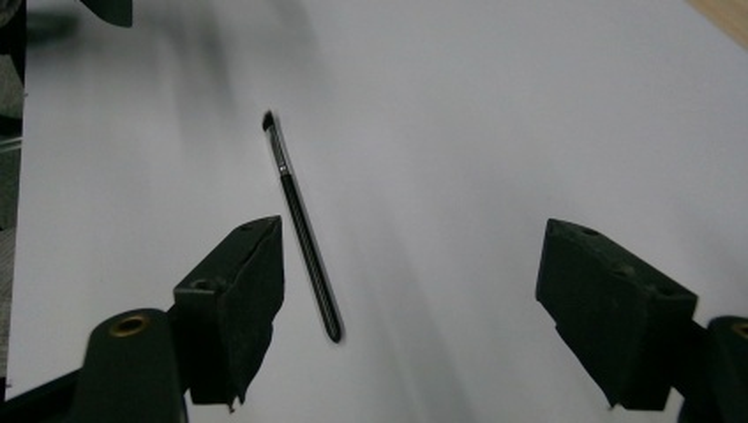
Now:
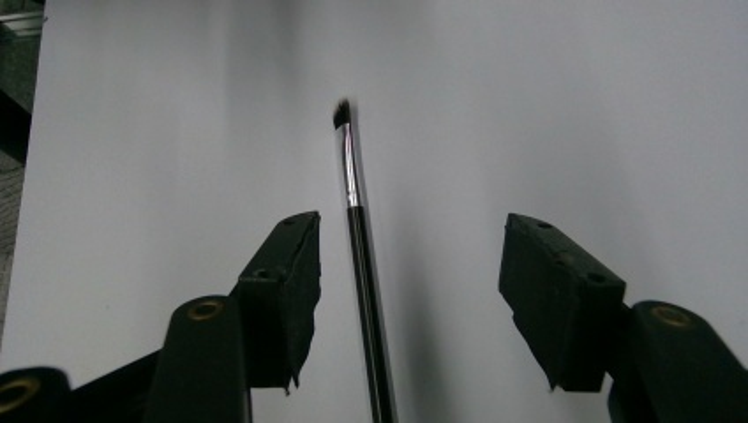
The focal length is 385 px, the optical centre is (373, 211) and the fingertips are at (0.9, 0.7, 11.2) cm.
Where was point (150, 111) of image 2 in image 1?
[121, 141]
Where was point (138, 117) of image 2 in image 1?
[111, 146]
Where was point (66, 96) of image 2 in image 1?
[50, 141]
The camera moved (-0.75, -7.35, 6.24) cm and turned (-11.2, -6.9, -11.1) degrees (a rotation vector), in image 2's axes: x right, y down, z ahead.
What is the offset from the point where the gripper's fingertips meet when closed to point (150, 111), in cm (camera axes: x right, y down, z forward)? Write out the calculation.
In image 1: (121, 141)
Lens distortion: small
Corrected for the turn = (121, 141) rotated by (11.2, 6.9, 11.1) degrees = (193, 23)
Parallax in y = 23 - 111 = -88 px
Pixels from centre = 23 - 211 = -188 px
Depth = (focal length * move down - pixels from centre * move ahead) / parallax = (385 * (-7.35) - (-188) * 6.24) / (-88) = (-2829.75 - (-1173.12)) / (-88) = -1656.63 / (-88) = 18.8 cm
Right of the camera = (x - centre x) * depth / focal length = (150 - 373) * 18.8 / 385 = -10.9 cm
Down from the camera = (y - centre y) * depth / focal length = (111 - 211) * 18.8 / 385 = -4.9 cm
Offset = (right, down, depth) - fingertips = (-10.9, -4.9, 18.8) - (0.9, 0.7, 11.2) = (-11.8, -5.6, 7.6) cm
If I closed now, would that point be between the fingertips? no
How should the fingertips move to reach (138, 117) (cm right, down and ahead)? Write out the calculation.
In image 1: (111, 146)
Lens distortion: small
Corrected for the turn = (111, 146) rotated by (11.2, 6.9, 11.1) degrees = (184, 27)
Parallax in y = 27 - 117 = -90 px
Pixels from centre = 27 - 211 = -184 px
Depth = (focal length * move down - pixels from centre * move ahead) / parallax = (385 * (-7.35) - (-184) * 6.24) / (-90) = (-2829.75 - (-1148.16)) / (-90) = -1681.59 / (-90) = 18.7 cm
Right of the camera = (x - centre x) * depth / focal length = (138 - 373) * 18.7 / 385 = -11.4 cm
Down from the camera = (y - centre y) * depth / focal length = (117 - 211) * 18.7 / 385 = -4.6 cm
Offset = (right, down, depth) - fingertips = (-11.4, -4.6, 18.7) - (0.9, 0.7, 11.2) = (-12.3, -5.3, 7.5) cm
If I closed now, would that point be between the fingertips? no
